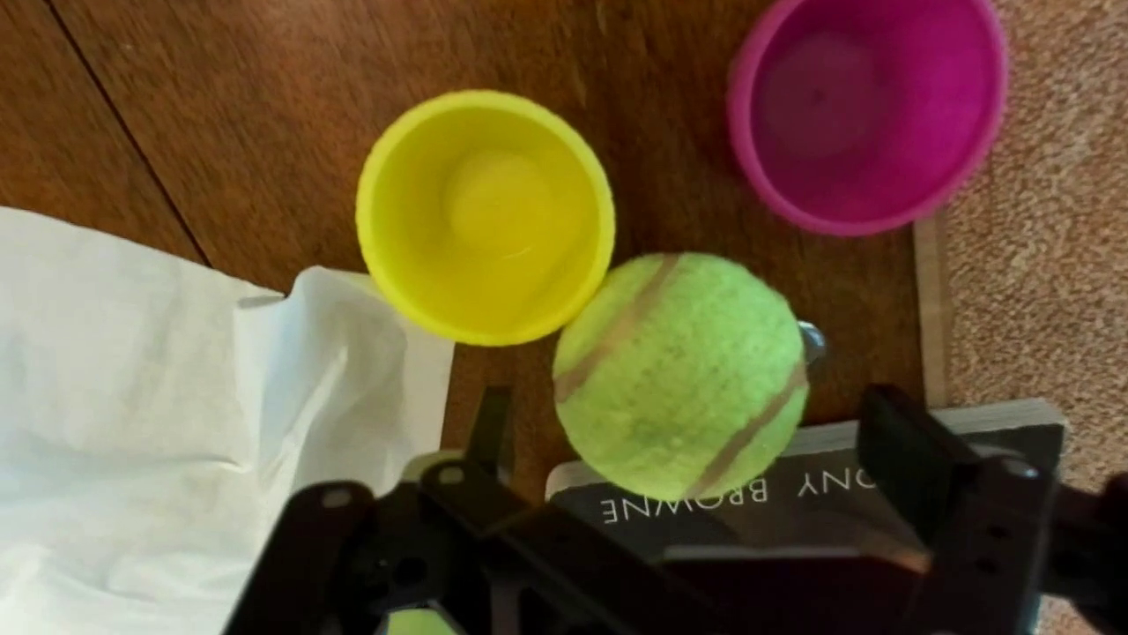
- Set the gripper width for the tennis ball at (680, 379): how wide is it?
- 6cm
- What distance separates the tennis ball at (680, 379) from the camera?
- 14cm
